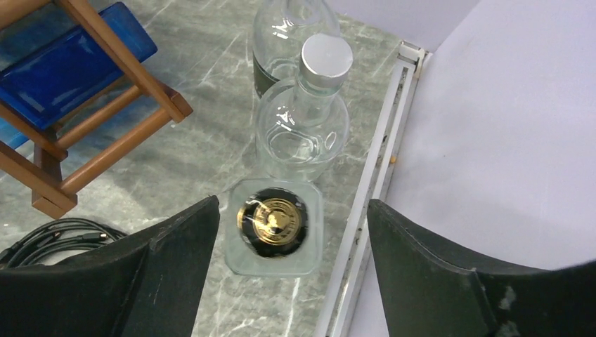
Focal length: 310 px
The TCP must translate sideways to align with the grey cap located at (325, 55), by 2 centimetres to the right.
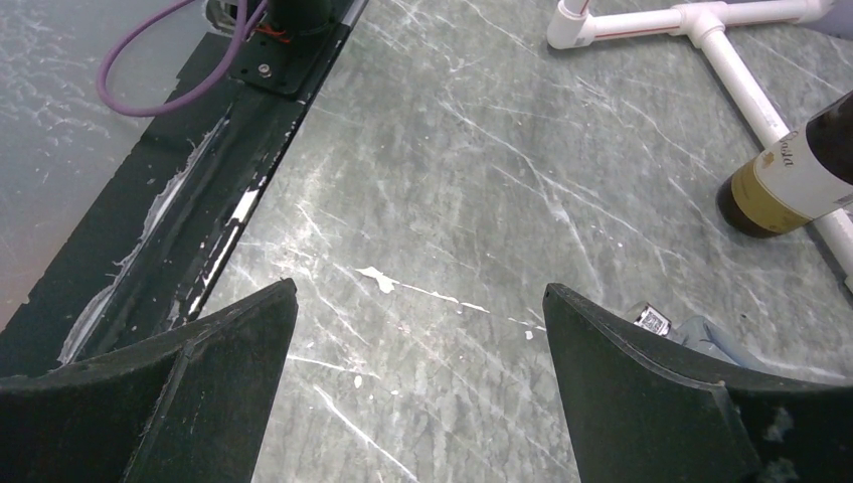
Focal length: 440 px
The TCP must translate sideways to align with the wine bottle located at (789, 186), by 30 centimetres to the right.
